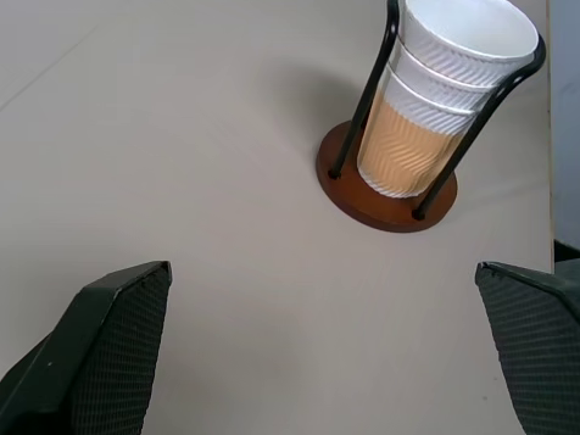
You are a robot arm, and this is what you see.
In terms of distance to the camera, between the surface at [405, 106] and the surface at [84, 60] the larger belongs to the surface at [84, 60].
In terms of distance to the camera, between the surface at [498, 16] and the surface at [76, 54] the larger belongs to the surface at [76, 54].
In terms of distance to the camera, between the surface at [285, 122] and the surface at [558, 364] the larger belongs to the surface at [285, 122].
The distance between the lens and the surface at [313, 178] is 13.4 in.
